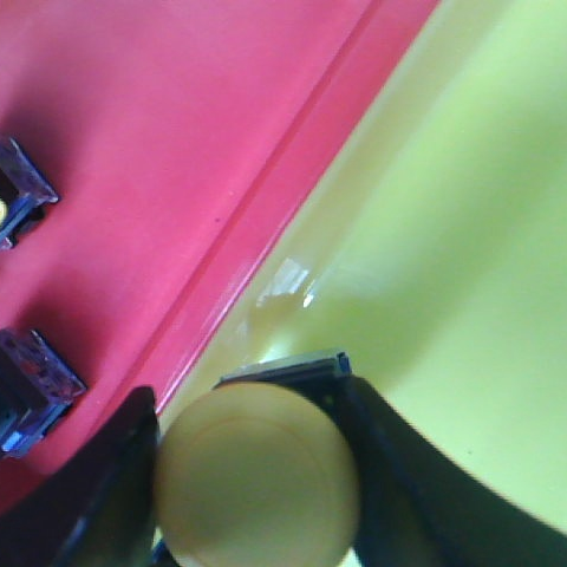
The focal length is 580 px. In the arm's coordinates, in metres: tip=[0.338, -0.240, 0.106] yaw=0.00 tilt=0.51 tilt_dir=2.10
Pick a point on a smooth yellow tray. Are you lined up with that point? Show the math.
Smooth yellow tray: pixel (453, 254)
Going straight down, the gripper lands at: (258, 429)
Error right in the image: about 0.043 m
Error up in the image: about 0.041 m
Image right, in the arm's axes = (cos(yaw), sin(yaw)) = (cos(0.00), sin(0.00)) = (1.000, 0.000)
Image up, in the arm's axes = (-sin(yaw), cos(yaw)) = (0.000, 1.000)
Move = error right * image right + error up * image up = 0.043 * (1.000, 0.000) + 0.041 * (0.000, 1.000) = (0.043, 0.041) m
New position = tip + move = (0.338, -0.240) + (0.043, 0.041) = (0.381, -0.199) m
Distance to move = sqrt(0.043^2 + 0.041^2) = 0.059 m
Lined up (within 0.02 m)? 0.059 >= 0.02, so no
